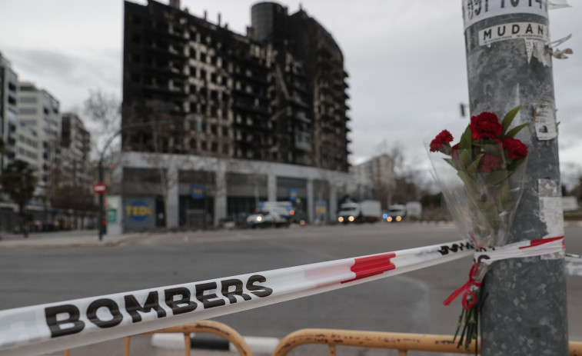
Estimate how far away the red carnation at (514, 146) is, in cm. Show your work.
Endpoints: (503, 148), (527, 148)
Real span ≈ 10.1 cm
Span in pixels = 527 - 503 = 24 px
Focal length ≈ 440 px
Distance from the camera = focal length × real span / span in pixels = 440 × 10.1 / 24 = 185.2 cm
